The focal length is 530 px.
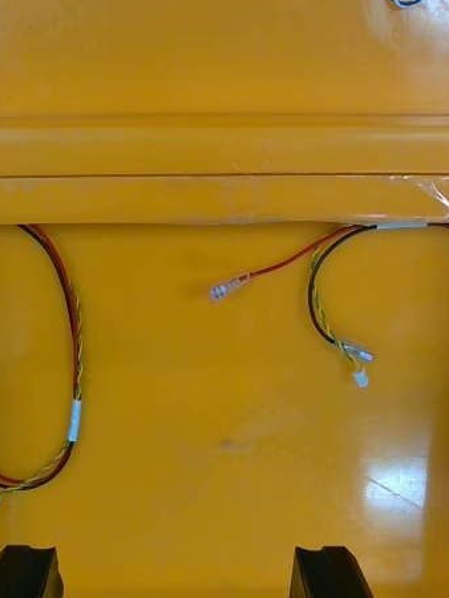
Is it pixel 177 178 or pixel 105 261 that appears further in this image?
pixel 105 261

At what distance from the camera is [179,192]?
172 millimetres

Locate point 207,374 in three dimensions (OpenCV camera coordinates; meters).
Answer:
(-0.009, 0.038, 0.264)

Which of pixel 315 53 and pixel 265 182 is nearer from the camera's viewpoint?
pixel 265 182

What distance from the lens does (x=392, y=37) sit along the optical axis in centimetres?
22.5

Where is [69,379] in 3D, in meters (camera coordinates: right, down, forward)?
(-0.078, 0.041, 0.258)

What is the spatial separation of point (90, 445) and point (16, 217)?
0.478ft

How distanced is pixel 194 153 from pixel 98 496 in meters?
0.200

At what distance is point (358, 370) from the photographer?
268 millimetres

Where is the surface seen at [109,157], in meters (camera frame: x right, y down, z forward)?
(-0.037, -0.046, 0.167)

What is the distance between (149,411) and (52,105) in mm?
153

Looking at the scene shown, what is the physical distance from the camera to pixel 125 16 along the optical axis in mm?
211

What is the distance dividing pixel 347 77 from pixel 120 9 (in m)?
0.099

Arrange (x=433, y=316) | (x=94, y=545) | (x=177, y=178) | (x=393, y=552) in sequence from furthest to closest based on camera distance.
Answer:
(x=393, y=552) → (x=94, y=545) → (x=433, y=316) → (x=177, y=178)

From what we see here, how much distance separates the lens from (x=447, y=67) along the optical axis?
231 millimetres

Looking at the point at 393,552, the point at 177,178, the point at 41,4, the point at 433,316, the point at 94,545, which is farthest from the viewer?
the point at 393,552

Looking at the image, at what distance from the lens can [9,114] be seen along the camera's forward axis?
21.7 centimetres

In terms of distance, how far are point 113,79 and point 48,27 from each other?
3.3cm

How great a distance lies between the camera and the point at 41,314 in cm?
24.6

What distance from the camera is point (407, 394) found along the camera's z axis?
27.9cm

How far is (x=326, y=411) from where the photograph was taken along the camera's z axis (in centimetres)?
27.7

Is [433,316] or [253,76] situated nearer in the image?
[253,76]

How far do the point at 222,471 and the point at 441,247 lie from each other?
15.8cm
